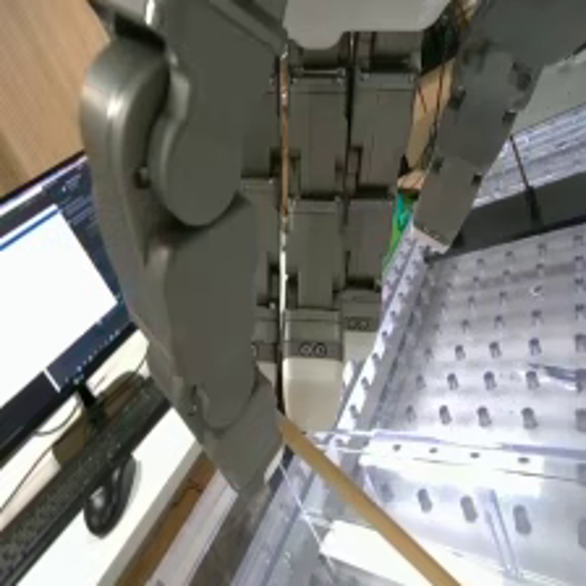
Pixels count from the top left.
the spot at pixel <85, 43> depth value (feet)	7.6
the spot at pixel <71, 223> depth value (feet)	2.6
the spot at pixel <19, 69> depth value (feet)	6.8
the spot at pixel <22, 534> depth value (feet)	1.9
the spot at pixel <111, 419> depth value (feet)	2.4
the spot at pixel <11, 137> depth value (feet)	6.6
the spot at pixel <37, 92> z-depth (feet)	6.9
